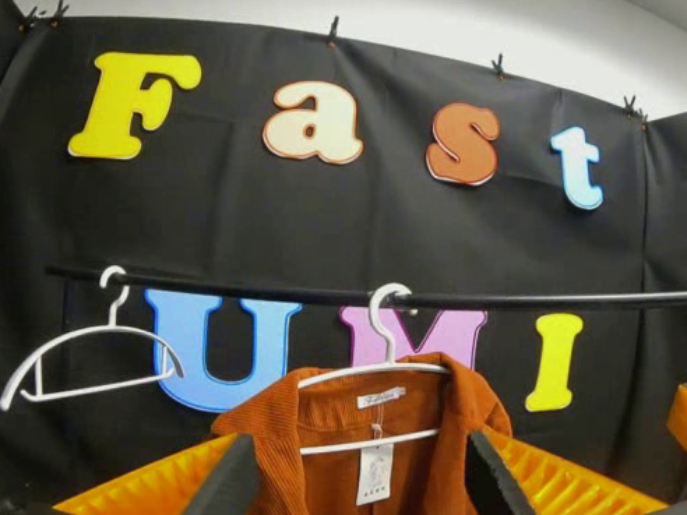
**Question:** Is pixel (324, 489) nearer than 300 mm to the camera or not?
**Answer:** no

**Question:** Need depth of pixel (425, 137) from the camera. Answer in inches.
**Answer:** In camera coordinates, pixel (425, 137) has a depth of 42.0 in.

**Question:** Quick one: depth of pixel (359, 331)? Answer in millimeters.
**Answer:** Relative to the camera, pixel (359, 331) sits at a depth of 955 mm.

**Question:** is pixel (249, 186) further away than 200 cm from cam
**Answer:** no

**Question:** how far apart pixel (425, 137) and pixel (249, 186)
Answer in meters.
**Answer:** As the crow flies, pixel (425, 137) to pixel (249, 186) is 0.456 m.

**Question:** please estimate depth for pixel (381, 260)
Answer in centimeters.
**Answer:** Measured from the camera, pixel (381, 260) is 99.7 cm away.

